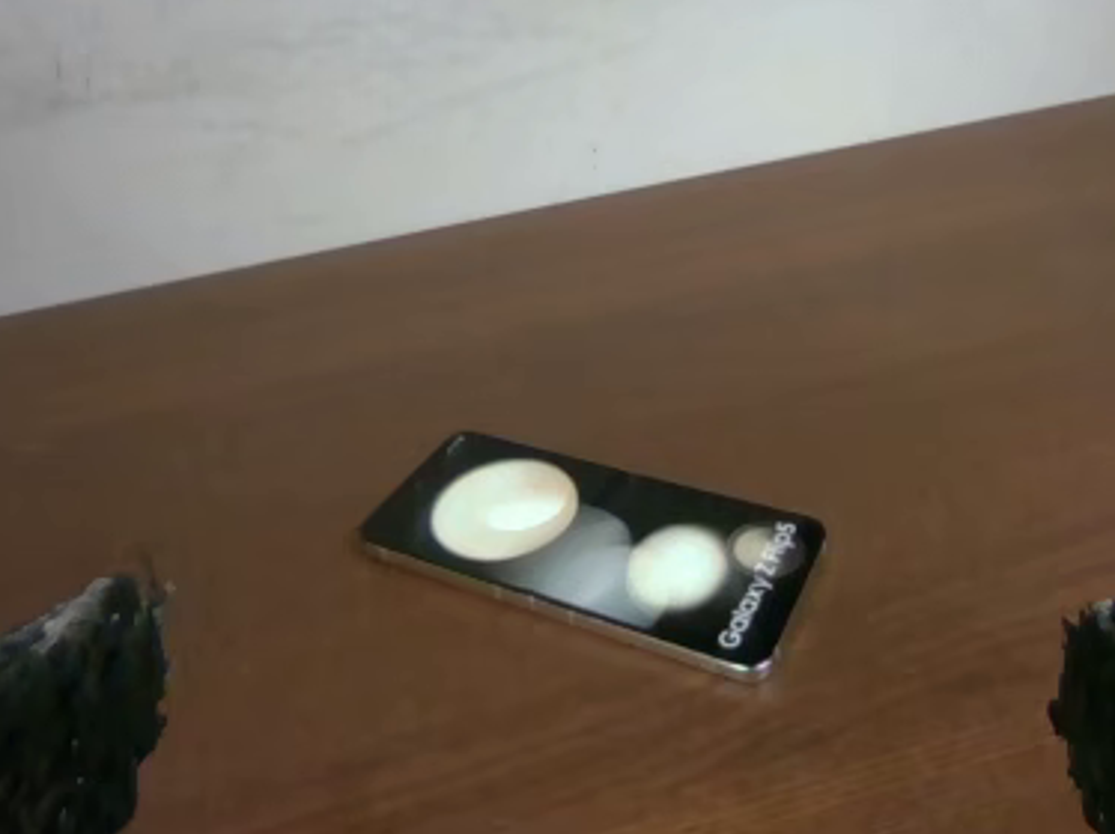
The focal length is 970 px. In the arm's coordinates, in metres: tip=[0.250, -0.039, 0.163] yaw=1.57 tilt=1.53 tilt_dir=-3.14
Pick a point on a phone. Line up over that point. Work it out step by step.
Phone: at (672, 567)
Spot straight below the gripper: below the image
Gap right in the image ≈ -0.006 m
Gap up in the image ≈ 0.183 m
Image right, in the arm's axes = (cos(yaw), sin(yaw)) = (cos(1.57), sin(1.57)) = (0.001, 1.000)
Image up, in the arm's axes = (-sin(yaw), cos(yaw)) = (-1.000, 0.001)
Move = gap right · image right + gap up · image up = -0.006 · (0.001, 1.000) + 0.183 · (-1.000, 0.001) = (-0.183, -0.006) m
Goal = tip + move = (0.250, -0.039) + (-0.183, -0.006) = (0.067, -0.045) m
Distance to move = √((-0.183)² + (-0.006)²) = 0.183 m
Lined up before the move (within 0.02 m)? 0.183 ≥ 0.02, so no
